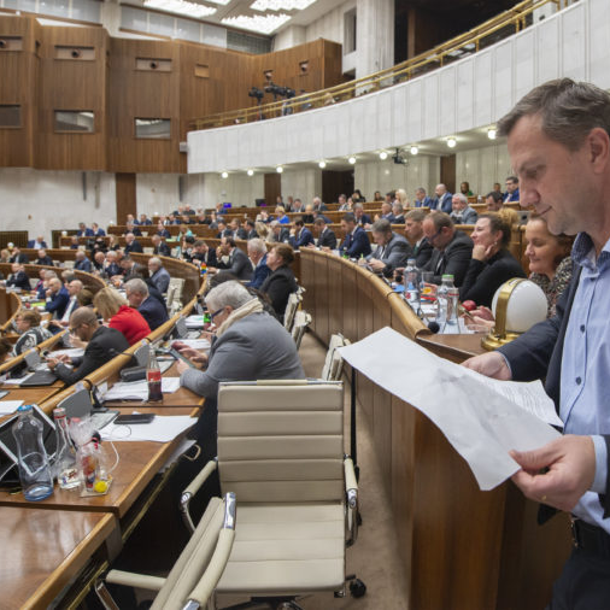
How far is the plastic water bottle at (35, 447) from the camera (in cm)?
215.4
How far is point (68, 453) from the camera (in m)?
2.268
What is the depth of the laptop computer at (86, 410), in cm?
279.7
